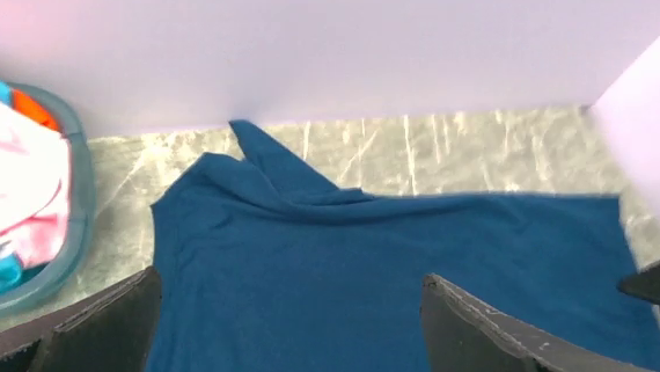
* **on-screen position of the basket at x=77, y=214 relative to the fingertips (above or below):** above
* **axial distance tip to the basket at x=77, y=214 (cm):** 18.8
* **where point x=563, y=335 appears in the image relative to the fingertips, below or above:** below
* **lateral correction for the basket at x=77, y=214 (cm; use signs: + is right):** -20.6
